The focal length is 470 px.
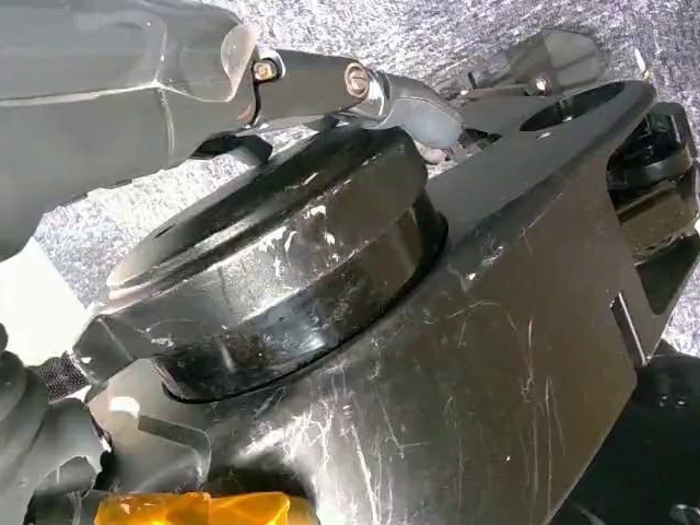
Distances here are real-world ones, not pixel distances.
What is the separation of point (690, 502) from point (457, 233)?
0.287 m

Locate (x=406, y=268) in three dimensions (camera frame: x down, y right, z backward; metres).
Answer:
(0.002, 0.020, -0.174)

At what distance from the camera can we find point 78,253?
1583mm

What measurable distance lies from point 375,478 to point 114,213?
59.12 inches

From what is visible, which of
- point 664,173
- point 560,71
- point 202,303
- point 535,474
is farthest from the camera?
point 560,71

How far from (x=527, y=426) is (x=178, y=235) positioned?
0.160 meters

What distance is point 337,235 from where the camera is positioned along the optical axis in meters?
0.151

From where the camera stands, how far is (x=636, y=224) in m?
0.263

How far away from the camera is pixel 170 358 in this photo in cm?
16.7

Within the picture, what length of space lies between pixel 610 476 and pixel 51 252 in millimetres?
1792

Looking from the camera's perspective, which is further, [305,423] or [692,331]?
[692,331]

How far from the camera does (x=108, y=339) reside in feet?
0.536

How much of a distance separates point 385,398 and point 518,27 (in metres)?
0.935

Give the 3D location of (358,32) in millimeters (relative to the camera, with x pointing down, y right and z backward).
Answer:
(-477, 16, -972)

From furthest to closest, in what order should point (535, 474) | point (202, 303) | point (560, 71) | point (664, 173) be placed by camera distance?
point (560, 71)
point (664, 173)
point (535, 474)
point (202, 303)

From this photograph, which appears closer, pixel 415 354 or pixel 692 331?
pixel 415 354

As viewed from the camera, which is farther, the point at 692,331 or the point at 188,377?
the point at 692,331

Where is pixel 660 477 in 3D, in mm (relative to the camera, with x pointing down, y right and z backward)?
(161, 232, -359)

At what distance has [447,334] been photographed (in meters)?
0.173

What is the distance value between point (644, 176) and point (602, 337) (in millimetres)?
116

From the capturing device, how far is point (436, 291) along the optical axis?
0.566 ft

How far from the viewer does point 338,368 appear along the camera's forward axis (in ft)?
0.505

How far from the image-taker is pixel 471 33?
36.23 inches
